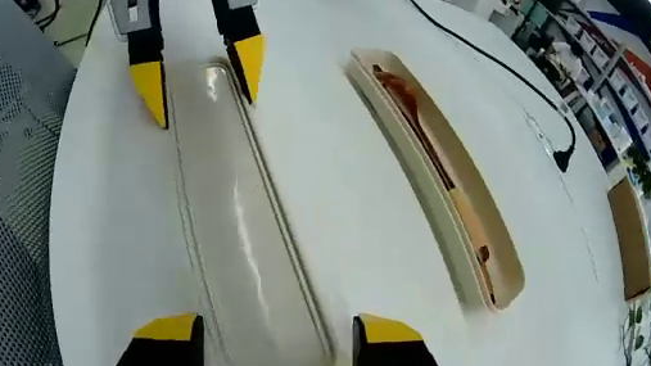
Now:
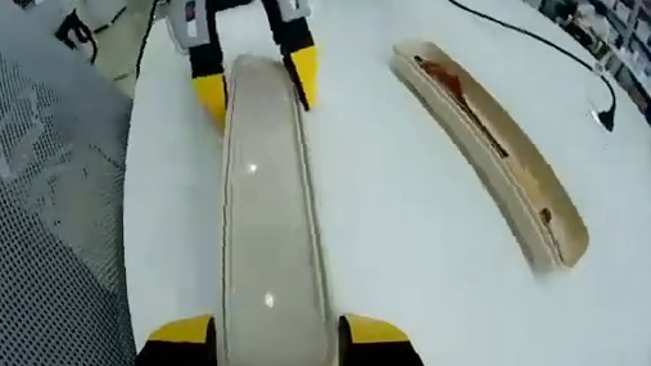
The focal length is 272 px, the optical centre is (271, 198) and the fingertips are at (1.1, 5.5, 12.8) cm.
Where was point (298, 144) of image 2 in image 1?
[249, 138]
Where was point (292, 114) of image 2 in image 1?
[237, 107]
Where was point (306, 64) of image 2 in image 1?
[251, 55]
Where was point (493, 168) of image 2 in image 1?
[436, 197]
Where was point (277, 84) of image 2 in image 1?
[221, 74]
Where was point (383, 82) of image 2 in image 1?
[335, 86]
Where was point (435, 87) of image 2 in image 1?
[389, 101]
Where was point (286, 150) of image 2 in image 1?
[237, 143]
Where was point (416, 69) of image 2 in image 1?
[371, 79]
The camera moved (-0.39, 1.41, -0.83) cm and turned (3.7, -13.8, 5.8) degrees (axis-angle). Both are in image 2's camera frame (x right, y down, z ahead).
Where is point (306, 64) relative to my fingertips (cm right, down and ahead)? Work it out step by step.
Same point in image 1: (251, 55)
Lens distortion: too large to triangulate
Depth by eye ~ 17.6 cm
Right of the camera ~ 2.4 cm
Down from the camera ~ -9.5 cm
From the fingertips = (right, down, depth) - fingertips = (2.4, -9.5, 17.6) - (1.1, 5.5, 12.8) = (1.3, -15.0, 4.8) cm
Between the fingers? no
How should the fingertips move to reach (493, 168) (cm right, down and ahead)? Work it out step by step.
Same point in image 1: (436, 197)
Lens distortion: too large to triangulate
Depth by eye ~ 13.4 cm
Right of the camera ~ 14.6 cm
Down from the camera ~ -1.9 cm
From the fingertips = (right, down, depth) - fingertips = (14.6, -1.9, 13.4) - (1.1, 5.5, 12.8) = (13.5, -7.4, 0.6) cm
Between the fingers? no
